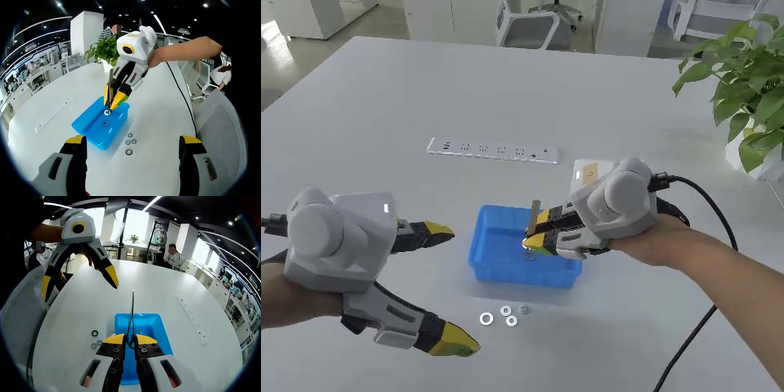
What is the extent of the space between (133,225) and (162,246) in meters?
2.314

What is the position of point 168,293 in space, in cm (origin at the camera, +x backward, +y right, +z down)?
(-42.4, 19.8, -1.3)

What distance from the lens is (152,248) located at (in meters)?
1.905

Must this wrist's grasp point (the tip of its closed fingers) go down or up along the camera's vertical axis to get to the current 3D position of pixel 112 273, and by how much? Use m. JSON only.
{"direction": "up", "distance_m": 0.107}

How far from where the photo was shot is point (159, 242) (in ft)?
5.170

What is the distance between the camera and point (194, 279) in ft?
2.530

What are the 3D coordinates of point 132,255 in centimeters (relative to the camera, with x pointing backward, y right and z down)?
(-318.5, 5.2, -159.6)

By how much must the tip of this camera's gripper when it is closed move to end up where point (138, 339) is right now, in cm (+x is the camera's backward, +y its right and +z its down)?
(3.2, 0.4, -1.0)

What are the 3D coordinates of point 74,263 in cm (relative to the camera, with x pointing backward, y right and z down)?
(-229.0, -190.8, -106.7)

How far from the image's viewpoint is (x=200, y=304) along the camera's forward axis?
402 mm

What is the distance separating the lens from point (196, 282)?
28.23 inches

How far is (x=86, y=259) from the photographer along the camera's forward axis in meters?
2.652

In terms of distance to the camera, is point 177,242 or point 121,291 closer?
point 121,291

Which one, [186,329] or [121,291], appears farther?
[121,291]

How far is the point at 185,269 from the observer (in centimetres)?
294.6

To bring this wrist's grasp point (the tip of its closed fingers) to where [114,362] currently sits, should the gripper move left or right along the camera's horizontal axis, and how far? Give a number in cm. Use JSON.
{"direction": "left", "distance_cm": 1.6}

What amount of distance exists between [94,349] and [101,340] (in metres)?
0.033

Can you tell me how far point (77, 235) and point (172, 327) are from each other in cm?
36.8

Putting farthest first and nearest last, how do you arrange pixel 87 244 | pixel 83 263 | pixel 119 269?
pixel 83 263 > pixel 119 269 > pixel 87 244

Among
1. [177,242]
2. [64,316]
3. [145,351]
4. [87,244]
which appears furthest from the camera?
[177,242]

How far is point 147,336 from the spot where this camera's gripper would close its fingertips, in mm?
120

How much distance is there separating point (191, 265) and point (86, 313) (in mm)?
3526

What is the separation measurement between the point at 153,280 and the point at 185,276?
0.495 meters

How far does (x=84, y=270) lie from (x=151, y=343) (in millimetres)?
541

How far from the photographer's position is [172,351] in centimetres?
19.2

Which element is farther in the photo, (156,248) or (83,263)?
(83,263)

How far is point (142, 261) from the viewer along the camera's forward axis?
2563 mm
